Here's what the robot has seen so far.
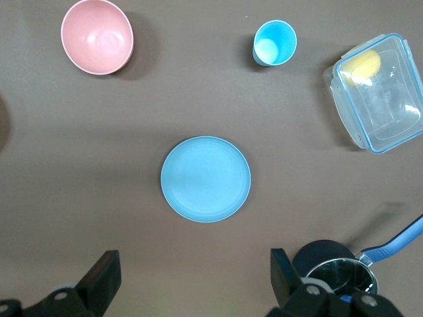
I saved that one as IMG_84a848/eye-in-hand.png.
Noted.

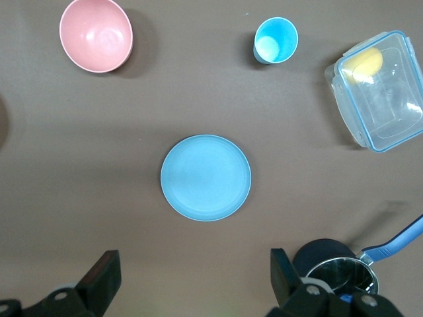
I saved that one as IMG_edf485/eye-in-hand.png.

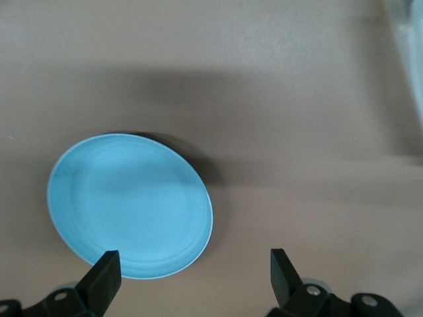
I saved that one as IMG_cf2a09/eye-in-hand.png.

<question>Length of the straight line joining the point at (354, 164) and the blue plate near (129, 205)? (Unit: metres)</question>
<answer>roughly 0.276 m</answer>
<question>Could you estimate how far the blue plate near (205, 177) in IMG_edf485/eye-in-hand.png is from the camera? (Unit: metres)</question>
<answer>roughly 0.588 m</answer>
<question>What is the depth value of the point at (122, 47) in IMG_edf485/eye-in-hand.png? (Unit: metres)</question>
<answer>roughly 0.520 m</answer>
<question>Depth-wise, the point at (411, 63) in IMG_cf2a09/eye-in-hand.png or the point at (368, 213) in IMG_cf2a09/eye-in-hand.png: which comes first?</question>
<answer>the point at (411, 63) in IMG_cf2a09/eye-in-hand.png</answer>
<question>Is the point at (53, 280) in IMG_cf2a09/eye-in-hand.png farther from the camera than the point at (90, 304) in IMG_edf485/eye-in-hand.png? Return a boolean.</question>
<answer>true</answer>
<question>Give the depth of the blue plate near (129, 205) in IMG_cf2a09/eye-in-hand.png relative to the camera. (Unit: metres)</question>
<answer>roughly 0.326 m</answer>
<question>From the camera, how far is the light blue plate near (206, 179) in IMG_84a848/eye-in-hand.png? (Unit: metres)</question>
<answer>roughly 0.591 m</answer>
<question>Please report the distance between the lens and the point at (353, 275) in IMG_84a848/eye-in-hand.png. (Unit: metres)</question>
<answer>roughly 0.591 m</answer>
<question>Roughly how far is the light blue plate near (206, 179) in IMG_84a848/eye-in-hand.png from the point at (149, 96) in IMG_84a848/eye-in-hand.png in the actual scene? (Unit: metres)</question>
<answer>roughly 0.223 m</answer>
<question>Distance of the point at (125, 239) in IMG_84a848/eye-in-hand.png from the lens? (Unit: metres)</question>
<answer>roughly 0.622 m</answer>
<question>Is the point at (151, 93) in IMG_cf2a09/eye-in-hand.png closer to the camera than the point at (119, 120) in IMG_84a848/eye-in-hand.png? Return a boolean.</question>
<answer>true</answer>
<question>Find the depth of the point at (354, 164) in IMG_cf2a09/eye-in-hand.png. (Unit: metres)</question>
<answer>roughly 0.291 m</answer>
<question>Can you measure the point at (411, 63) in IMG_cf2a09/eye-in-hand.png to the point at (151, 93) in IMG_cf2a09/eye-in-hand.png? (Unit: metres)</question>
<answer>roughly 0.264 m</answer>
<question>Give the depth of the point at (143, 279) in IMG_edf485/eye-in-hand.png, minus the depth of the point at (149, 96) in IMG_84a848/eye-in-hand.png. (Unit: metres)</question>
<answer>0.085 m</answer>
